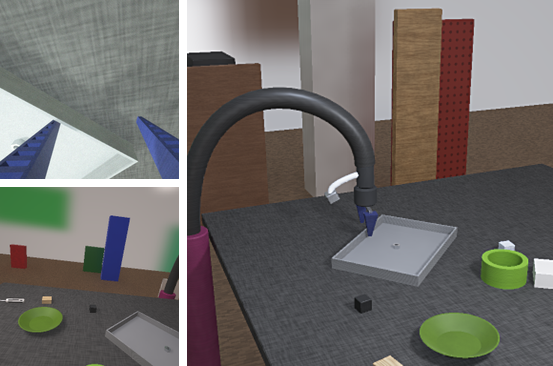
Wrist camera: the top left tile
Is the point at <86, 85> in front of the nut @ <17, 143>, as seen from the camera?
yes
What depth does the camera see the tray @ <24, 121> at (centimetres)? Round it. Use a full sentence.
The camera sees the tray @ <24, 121> at a depth of 13 centimetres.
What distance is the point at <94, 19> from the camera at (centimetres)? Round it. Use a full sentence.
From where the picture was taken, the point at <94, 19> is about 8 centimetres away.
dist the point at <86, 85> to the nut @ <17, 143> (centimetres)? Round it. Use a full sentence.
Between the point at <86, 85> and the nut @ <17, 143>, the distance is 13 centimetres.
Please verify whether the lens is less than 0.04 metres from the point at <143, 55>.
no
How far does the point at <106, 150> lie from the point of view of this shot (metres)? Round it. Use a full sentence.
The z-distance from the camera to the point at <106, 150> is 0.15 metres.
